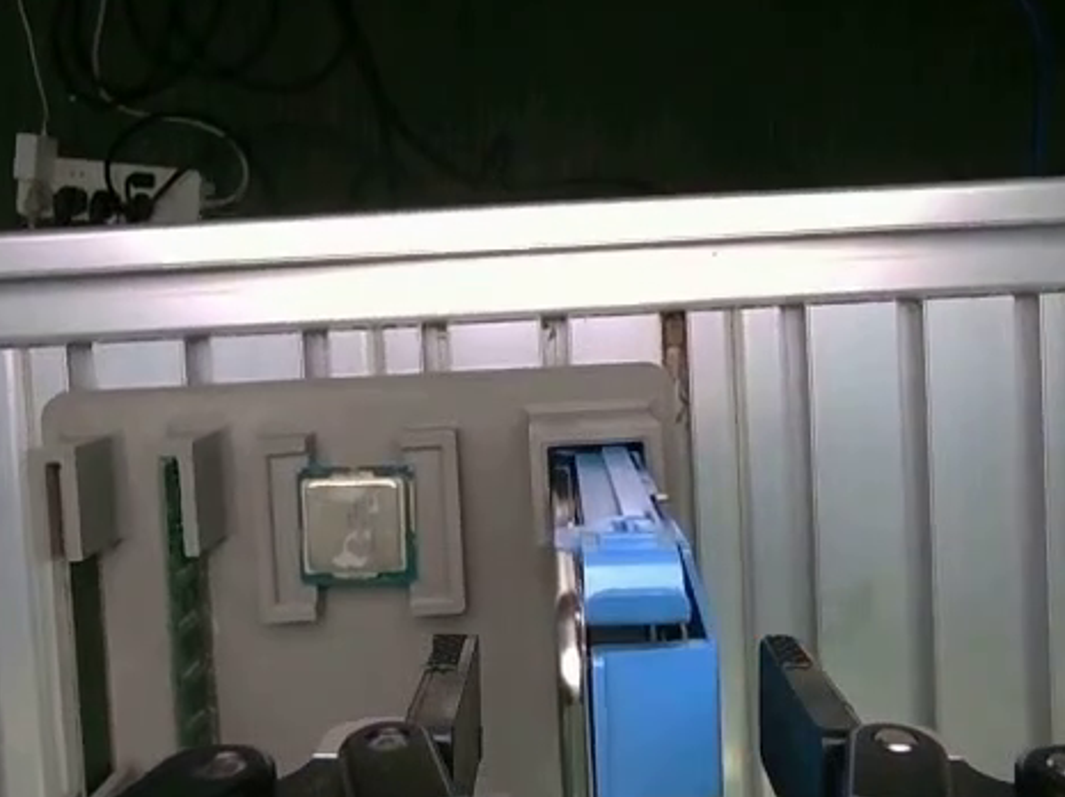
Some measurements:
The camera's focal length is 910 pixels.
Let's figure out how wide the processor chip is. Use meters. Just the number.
0.034
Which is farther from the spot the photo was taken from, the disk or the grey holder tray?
grey holder tray
